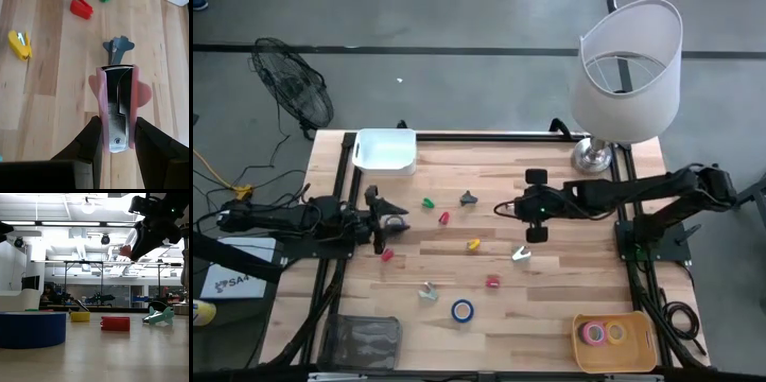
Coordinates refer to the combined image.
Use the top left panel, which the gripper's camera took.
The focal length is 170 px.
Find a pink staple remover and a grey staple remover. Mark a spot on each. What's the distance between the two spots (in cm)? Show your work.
Pink staple remover: at (116, 100), depth ≈ 9.6 cm
Grey staple remover: at (118, 48), depth ≈ 26.8 cm
Gap across the image ≈ 7.8 cm
Depth gap = 26.8 - 9.6 = 17.2 cm
Distance = sqrt(gap across the image^2 + depth gap^2) = sqrt(7.8^2 + 17.2^2) = 18.9 cm
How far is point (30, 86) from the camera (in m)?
0.234
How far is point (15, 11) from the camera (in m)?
0.251
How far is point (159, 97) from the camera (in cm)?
32.9
